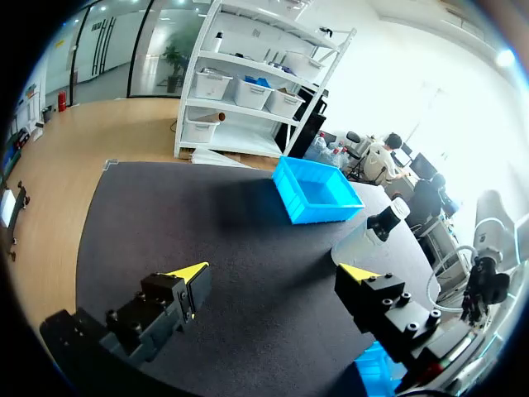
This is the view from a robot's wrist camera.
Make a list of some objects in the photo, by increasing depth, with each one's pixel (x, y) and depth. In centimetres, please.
- white bottle: [373, 232]; 29.0 cm
- blue plastic bin: [311, 192]; 51.1 cm
- white metal shelf: [228, 58]; 94.8 cm
- white plastic bin: [209, 85]; 106.1 cm
- white plastic bin: [305, 67]; 112.0 cm
- white metal shelf: [226, 104]; 120.3 cm
- white plastic bin: [254, 96]; 121.8 cm
- white plastic bin: [193, 131]; 130.0 cm
- white plastic bin: [279, 102]; 133.6 cm
- white metal shelf: [226, 137]; 162.0 cm
- clear bottle: [318, 144]; 195.5 cm
- black office chair: [354, 137]; 212.3 cm
- computer monitor: [401, 158]; 221.2 cm

